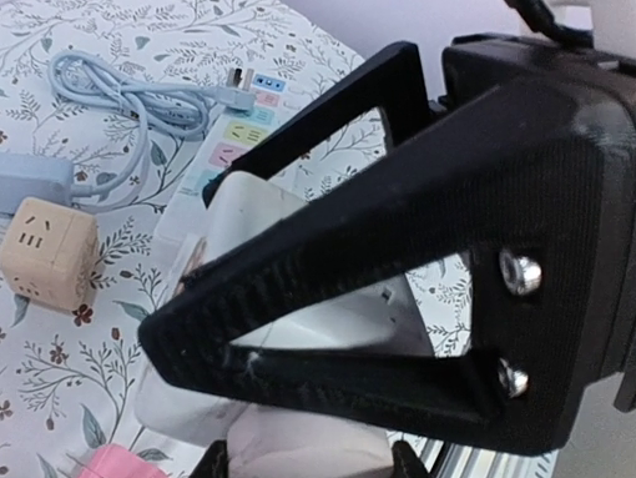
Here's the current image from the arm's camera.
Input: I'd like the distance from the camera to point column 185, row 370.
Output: around 71 millimeters
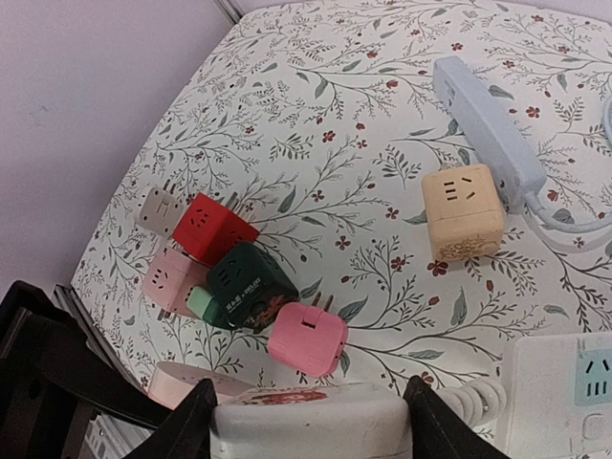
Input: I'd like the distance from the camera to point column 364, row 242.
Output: around 301 millimeters
